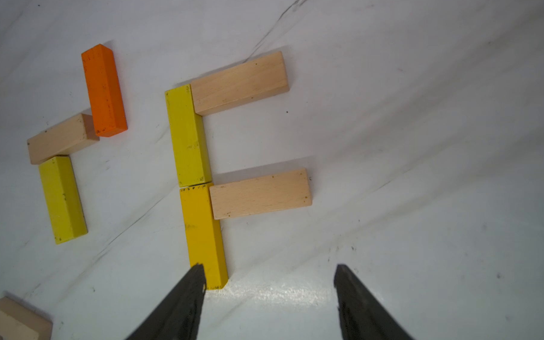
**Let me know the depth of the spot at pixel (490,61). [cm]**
~15.0 cm

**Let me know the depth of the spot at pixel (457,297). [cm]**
~15.8 cm

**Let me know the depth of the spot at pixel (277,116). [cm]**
~18.2 cm

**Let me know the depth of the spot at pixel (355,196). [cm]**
~17.0 cm

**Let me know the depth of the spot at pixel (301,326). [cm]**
~18.1 cm

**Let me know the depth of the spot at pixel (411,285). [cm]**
~16.4 cm

